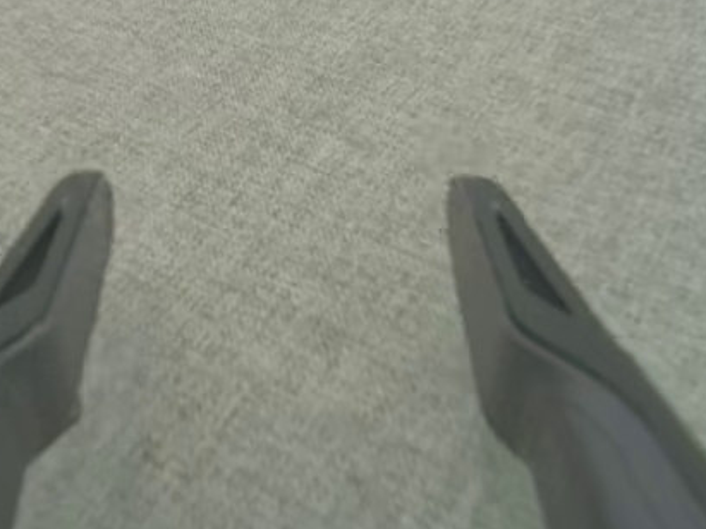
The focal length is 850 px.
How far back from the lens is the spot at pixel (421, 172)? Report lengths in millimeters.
About 133 millimeters.
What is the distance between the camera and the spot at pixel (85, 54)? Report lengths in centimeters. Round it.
About 15 centimeters.
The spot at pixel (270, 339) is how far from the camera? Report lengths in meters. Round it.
About 0.11 meters.
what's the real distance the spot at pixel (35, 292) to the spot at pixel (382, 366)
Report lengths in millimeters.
About 45 millimeters.
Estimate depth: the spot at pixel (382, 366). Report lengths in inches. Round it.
About 4 inches.
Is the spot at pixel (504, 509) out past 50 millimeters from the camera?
Yes.
